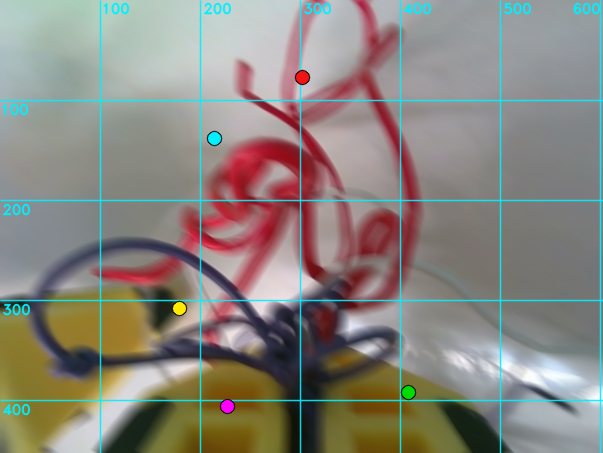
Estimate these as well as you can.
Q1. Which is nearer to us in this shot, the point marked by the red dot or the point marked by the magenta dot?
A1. the point marked by the magenta dot

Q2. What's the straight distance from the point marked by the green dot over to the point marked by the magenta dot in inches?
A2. 1.3 inches

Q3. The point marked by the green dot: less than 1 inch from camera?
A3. no

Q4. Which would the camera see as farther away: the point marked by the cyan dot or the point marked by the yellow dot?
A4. the point marked by the yellow dot

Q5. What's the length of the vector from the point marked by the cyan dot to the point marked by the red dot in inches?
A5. 1.9 inches

